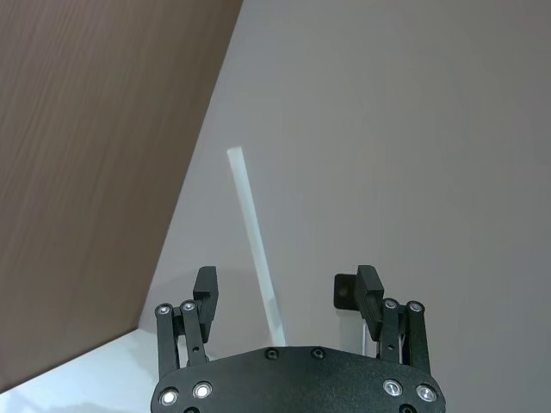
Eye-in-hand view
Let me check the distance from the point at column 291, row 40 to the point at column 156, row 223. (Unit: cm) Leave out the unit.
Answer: 57.3
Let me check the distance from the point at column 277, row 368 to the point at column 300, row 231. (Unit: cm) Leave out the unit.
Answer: 72.2
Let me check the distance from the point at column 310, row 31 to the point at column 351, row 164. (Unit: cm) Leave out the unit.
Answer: 35.7
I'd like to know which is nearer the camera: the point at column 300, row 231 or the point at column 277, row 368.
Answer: point at column 277, row 368
